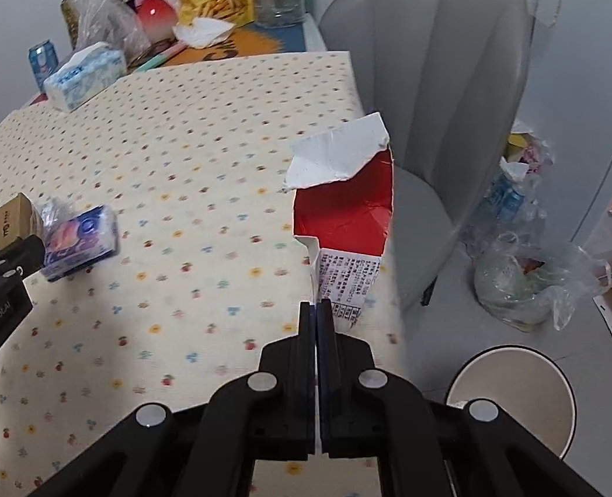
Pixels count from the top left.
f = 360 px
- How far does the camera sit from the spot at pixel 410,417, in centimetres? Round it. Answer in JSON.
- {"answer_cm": 7}
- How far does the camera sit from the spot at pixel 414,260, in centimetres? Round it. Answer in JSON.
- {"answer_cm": 63}
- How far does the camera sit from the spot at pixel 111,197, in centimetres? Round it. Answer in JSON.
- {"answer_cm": 32}
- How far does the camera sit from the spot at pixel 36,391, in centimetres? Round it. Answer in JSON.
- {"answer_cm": 19}
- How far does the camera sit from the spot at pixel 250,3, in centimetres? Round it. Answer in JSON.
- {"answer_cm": 72}
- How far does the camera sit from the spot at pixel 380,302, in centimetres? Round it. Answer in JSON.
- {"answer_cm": 23}
